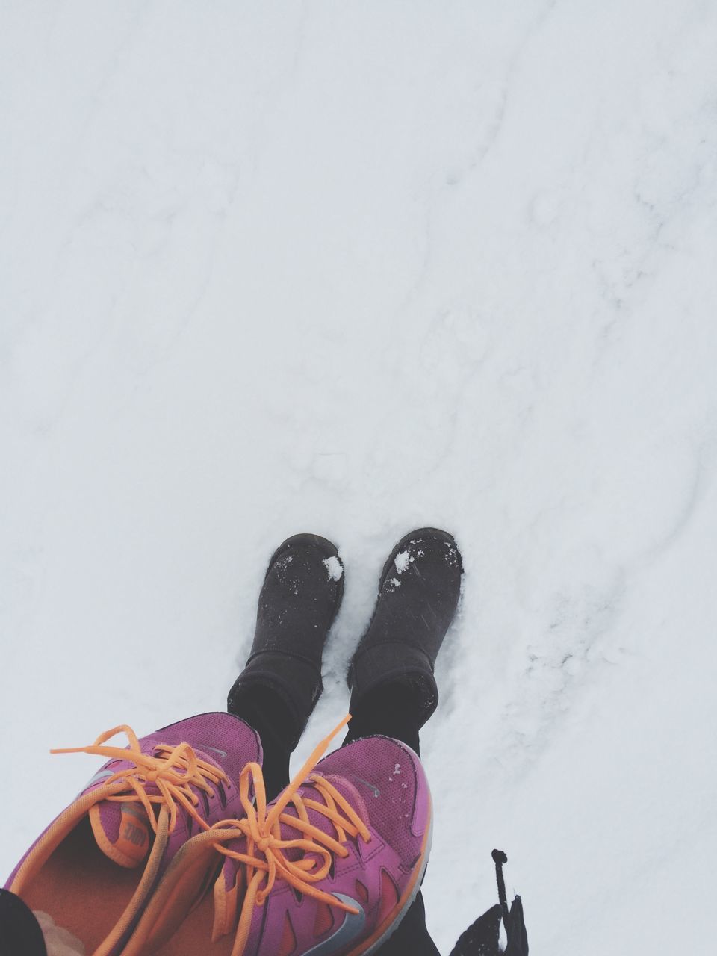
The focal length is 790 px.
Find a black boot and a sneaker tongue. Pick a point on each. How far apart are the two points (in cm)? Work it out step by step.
Black boot: at (289, 638), depth ≈ 82.2 cm
Sneaker tongue: at (122, 832), depth ≈ 57.6 cm
Gap across the image ≈ 13.7 cm
Depth gap = 82.2 − 57.6 = 24.6 cm
Distance = √(gap across the image² + depth gap²) = √(13.7² + 24.6²) = 28.2 cm
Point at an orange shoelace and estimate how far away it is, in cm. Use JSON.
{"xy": [157, 774], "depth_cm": 63.5}
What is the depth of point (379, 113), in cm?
84.6
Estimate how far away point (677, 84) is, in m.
0.80
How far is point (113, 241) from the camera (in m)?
0.87
